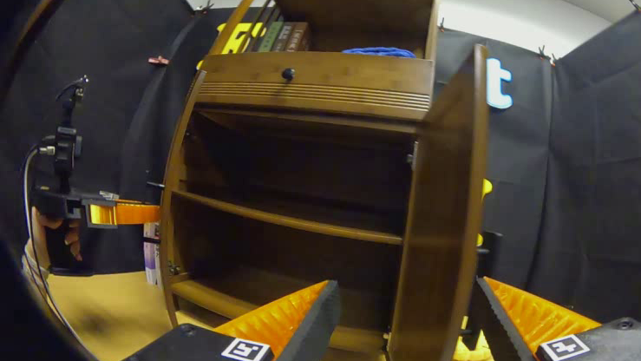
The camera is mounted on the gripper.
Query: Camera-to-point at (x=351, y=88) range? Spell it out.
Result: fifty-one centimetres
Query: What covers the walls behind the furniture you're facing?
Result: Black fabric or sheeting
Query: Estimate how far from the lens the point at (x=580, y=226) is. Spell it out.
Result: sixty-six centimetres
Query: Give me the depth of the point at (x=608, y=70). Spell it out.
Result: fifty-three centimetres
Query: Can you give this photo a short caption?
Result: Open wooden cabinet seen past orange gripper fingers
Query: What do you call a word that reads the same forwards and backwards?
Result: A palindrome
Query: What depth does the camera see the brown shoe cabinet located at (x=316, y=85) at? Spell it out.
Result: fifty-three centimetres
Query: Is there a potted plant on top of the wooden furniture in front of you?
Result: No
